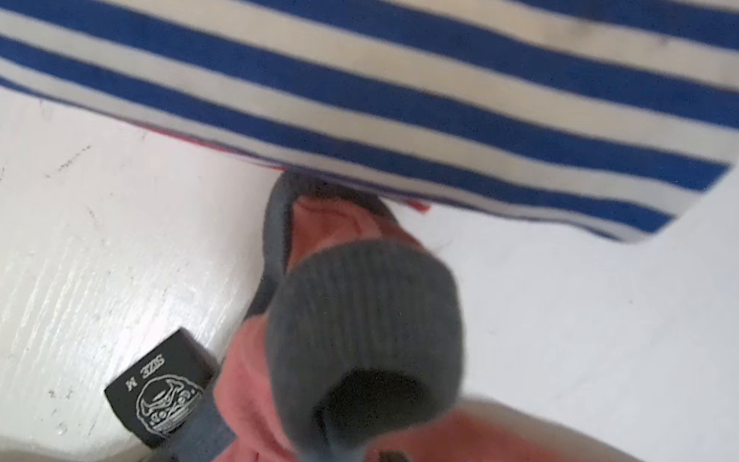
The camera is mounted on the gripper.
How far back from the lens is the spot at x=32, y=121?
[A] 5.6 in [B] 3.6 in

A

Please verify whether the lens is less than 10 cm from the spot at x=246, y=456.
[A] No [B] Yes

A

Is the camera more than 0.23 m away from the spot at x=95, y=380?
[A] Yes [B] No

B

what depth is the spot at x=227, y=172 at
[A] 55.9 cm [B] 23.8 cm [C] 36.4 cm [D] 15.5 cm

D

